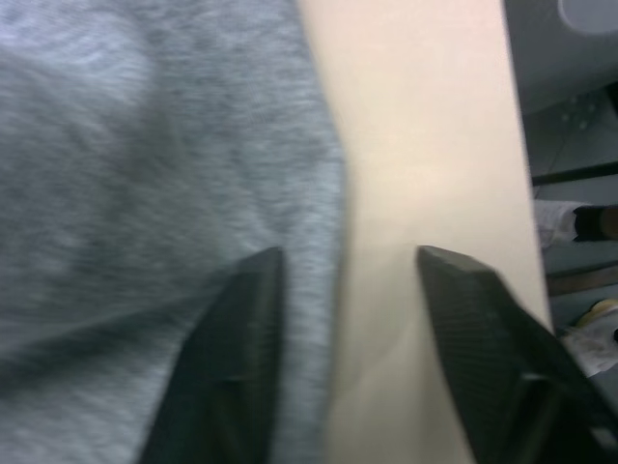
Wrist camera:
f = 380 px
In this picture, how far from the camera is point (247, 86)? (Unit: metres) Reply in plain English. The z-distance from the camera to point (247, 86) is 0.096 m.
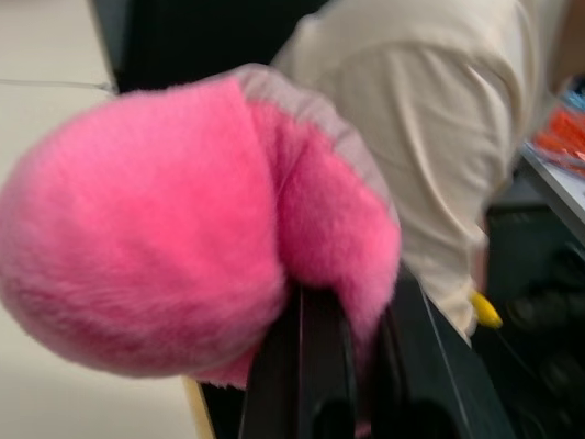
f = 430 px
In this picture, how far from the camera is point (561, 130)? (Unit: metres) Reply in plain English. The z-distance from the camera to point (561, 130) is 0.904 m.
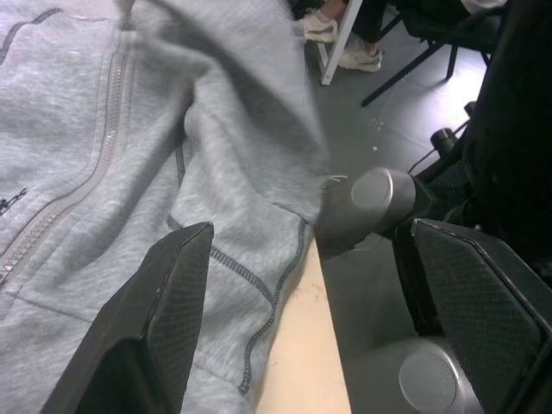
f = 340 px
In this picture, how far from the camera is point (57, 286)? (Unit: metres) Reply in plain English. The z-distance from the camera to point (57, 286) is 0.161 m.
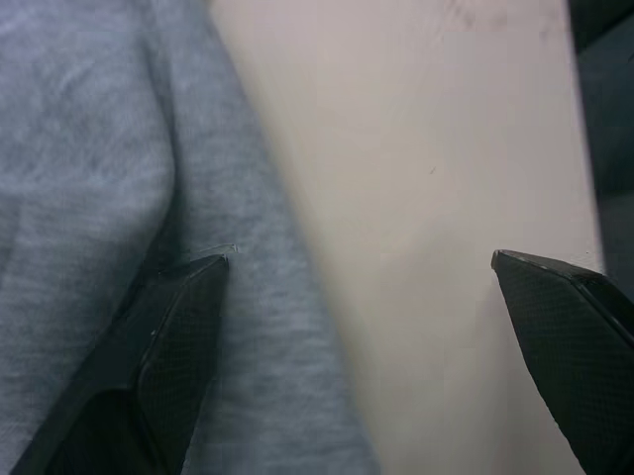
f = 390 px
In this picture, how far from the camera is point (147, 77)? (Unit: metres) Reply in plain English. The z-distance from the camera to point (147, 77) is 0.096 m.
